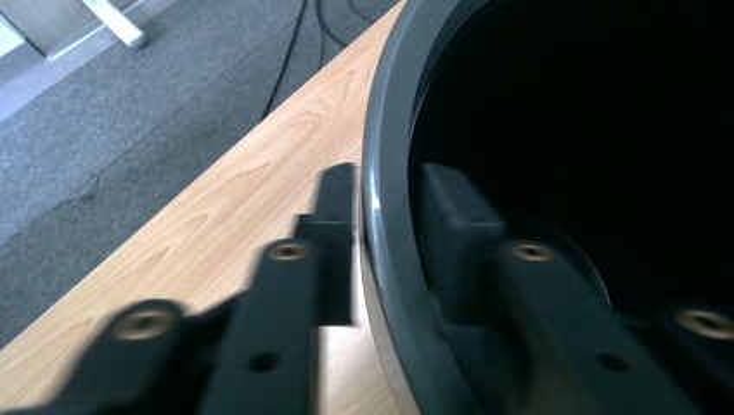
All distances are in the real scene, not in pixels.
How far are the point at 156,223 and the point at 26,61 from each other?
4.558 feet

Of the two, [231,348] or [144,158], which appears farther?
[144,158]

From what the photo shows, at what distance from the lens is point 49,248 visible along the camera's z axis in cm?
104.4

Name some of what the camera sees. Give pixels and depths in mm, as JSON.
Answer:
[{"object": "table", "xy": [217, 225], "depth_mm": 389}]

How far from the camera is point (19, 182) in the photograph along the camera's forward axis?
3.683 feet

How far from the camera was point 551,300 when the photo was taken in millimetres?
62

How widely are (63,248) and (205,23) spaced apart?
2.883 ft

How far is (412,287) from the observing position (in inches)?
3.40

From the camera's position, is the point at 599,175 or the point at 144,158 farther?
the point at 144,158

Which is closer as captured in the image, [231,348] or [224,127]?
[231,348]

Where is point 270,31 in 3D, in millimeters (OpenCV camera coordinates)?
(-341, -624, 1326)

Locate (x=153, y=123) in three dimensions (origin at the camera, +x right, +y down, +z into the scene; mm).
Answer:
(-680, -268, 1188)

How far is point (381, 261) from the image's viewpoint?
0.089 metres

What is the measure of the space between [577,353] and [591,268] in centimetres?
20.1

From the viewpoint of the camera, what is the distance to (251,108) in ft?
3.942

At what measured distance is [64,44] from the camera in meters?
1.319

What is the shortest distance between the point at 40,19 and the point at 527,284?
6.248 feet

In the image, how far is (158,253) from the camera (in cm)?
37.9
